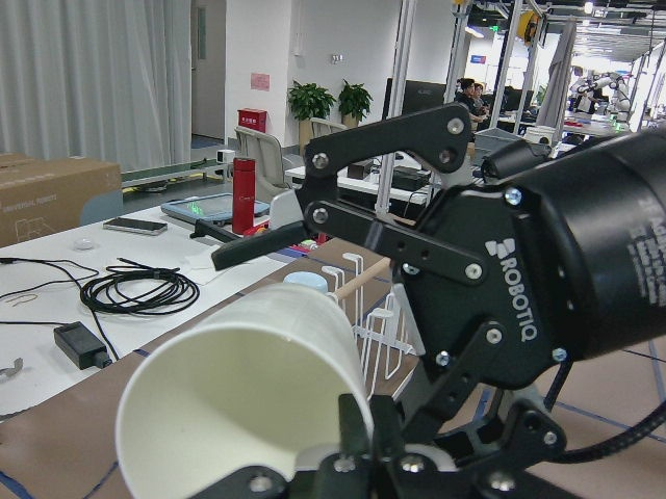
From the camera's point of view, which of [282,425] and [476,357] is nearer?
[476,357]

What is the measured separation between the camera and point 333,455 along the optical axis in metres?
0.116

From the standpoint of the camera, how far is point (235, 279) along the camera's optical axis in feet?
3.758

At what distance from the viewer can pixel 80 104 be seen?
366.1 centimetres

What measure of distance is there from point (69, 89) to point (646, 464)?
4052 millimetres

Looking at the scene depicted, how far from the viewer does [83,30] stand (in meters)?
3.542

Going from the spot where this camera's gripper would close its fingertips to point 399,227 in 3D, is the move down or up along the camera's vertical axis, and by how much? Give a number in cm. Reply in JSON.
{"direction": "up", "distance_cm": 6.6}

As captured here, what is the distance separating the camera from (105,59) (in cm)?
374.2

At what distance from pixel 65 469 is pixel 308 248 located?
85.4 centimetres

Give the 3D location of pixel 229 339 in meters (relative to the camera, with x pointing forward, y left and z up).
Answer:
(0.203, 0.045, -0.037)

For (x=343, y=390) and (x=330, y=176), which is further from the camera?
(x=343, y=390)

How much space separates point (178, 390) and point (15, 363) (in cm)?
74.3

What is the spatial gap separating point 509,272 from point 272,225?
3.48 inches

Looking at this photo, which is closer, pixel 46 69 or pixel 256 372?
pixel 256 372

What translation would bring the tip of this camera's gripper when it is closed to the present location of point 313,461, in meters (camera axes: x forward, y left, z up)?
(0.014, 0.020, -0.018)

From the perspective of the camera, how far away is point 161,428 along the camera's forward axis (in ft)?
0.549

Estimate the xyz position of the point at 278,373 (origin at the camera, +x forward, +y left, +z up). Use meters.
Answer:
(0.214, 0.025, -0.054)

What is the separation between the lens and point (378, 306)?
3.020 feet

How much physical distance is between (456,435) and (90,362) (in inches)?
28.98

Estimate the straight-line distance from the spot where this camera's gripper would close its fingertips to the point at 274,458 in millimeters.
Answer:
53

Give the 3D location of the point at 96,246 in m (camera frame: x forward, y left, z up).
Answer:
(1.238, 0.614, 0.012)

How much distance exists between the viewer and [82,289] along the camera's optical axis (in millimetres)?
988

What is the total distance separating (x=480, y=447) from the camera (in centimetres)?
19.2

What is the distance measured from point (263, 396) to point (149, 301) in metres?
0.842

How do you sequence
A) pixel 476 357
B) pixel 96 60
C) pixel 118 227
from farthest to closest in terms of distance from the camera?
pixel 96 60, pixel 118 227, pixel 476 357

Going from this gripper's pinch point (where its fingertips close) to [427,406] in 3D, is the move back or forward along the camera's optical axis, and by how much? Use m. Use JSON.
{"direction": "forward", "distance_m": 0.021}

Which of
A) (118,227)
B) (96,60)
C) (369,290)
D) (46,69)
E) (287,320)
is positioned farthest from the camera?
(96,60)
